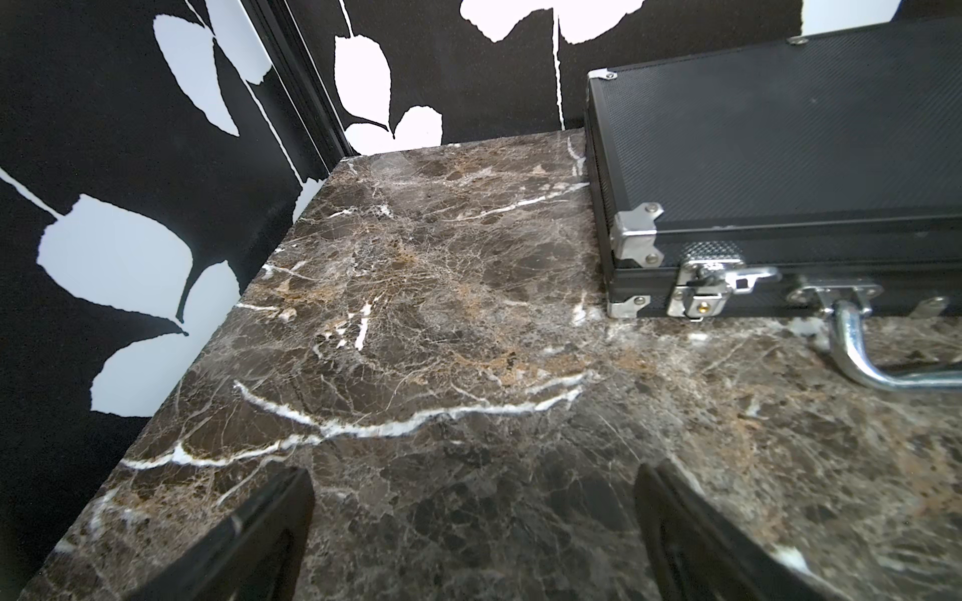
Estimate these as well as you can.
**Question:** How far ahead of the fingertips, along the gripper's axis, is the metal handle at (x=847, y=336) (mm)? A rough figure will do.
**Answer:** 66 mm

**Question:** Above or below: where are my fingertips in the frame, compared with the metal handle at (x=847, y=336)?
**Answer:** below

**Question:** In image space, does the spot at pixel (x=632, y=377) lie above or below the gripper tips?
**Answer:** above

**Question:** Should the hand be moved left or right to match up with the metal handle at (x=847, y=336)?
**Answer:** right

